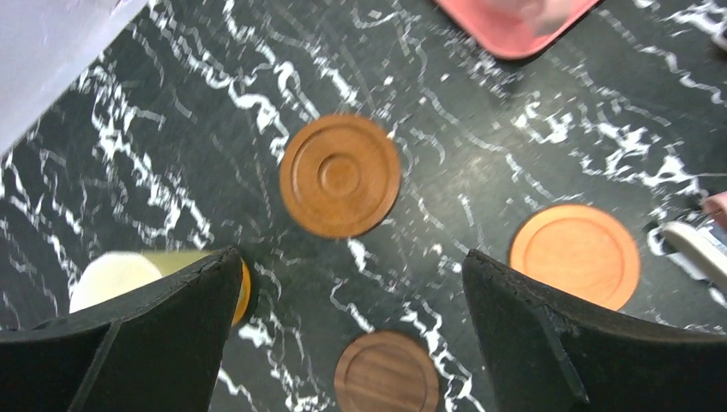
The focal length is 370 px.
<question>Should the camera swing left or right to carry the orange coaster at (573,251) away from the centre of the view?</question>
<answer>left</answer>
<question>Where would the pink tray at (498,29) land, bottom or top, once the image is given a quarter-turn clockwise?</question>
<answer>bottom</answer>
